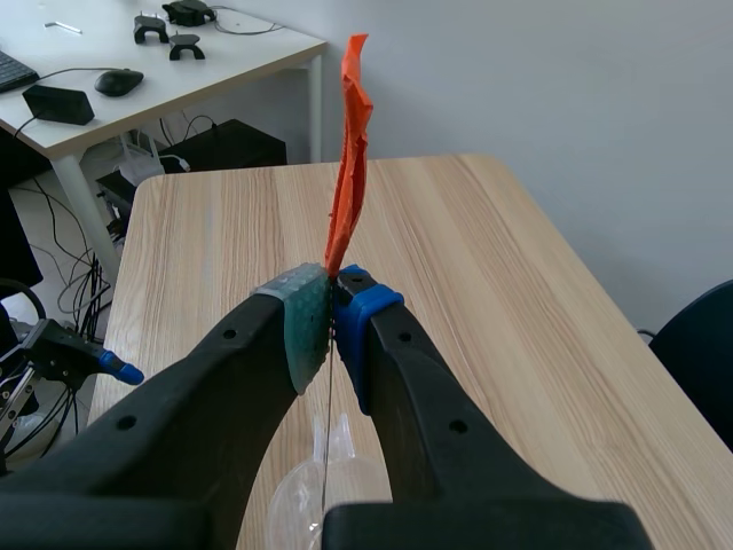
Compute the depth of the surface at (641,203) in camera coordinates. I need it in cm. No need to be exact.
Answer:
86cm
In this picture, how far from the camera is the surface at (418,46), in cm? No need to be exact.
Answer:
97cm
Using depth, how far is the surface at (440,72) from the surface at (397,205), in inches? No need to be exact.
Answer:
18in
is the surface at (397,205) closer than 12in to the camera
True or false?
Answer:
false
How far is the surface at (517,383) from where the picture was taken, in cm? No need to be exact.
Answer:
47cm
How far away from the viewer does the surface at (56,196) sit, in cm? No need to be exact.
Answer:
172cm
